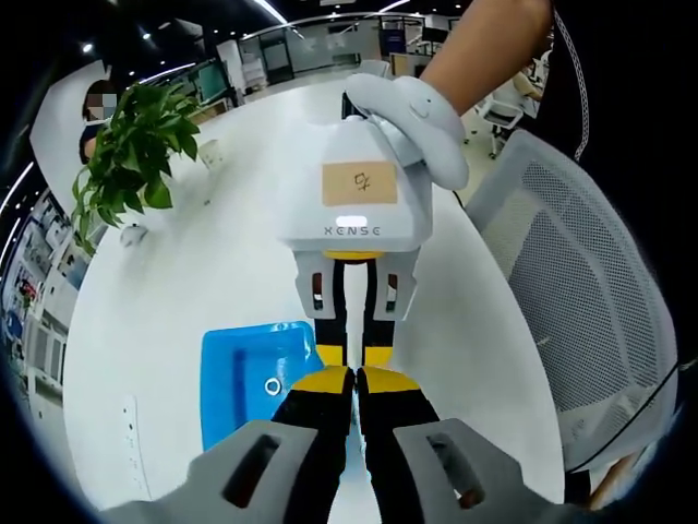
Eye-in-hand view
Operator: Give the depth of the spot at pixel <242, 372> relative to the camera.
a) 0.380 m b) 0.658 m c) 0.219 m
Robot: c
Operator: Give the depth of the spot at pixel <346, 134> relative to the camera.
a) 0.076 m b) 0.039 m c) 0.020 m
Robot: a
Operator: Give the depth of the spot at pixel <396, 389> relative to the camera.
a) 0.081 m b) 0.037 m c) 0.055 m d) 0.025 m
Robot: a
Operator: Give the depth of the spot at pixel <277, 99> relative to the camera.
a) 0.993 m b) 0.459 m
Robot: a
